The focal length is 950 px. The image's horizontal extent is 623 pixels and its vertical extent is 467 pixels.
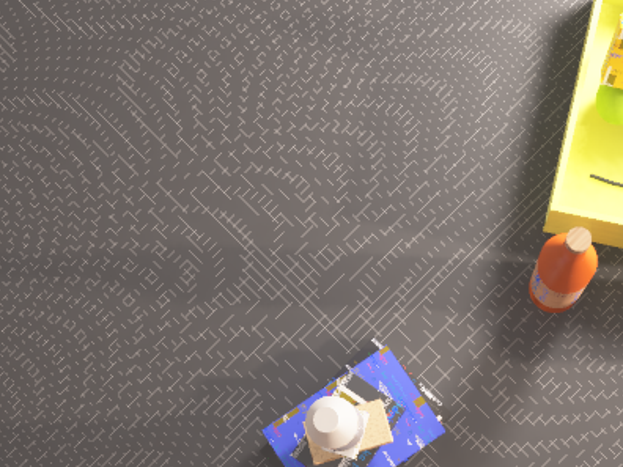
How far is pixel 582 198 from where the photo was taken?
1.437 meters

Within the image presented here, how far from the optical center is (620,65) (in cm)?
134.2

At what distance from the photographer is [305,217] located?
4.920 feet

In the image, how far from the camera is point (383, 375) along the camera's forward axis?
4.456 feet

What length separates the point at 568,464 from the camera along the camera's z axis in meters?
1.343

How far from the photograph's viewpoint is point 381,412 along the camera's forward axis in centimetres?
128.9

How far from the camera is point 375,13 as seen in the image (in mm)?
1571

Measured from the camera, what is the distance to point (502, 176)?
146.8 cm
